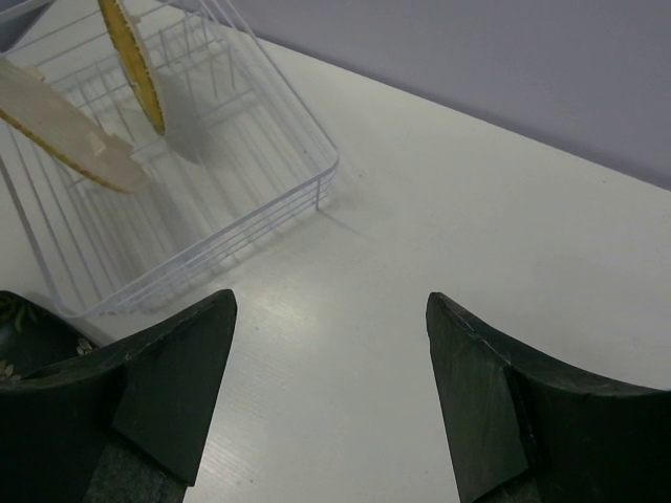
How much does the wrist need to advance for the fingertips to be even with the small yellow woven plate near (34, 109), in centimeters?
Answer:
Approximately 21.7 cm.
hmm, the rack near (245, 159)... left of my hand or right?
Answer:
Left!
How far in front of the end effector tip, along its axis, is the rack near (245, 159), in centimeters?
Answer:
Close to 36.1 cm.
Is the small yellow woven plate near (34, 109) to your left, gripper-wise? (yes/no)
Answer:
yes
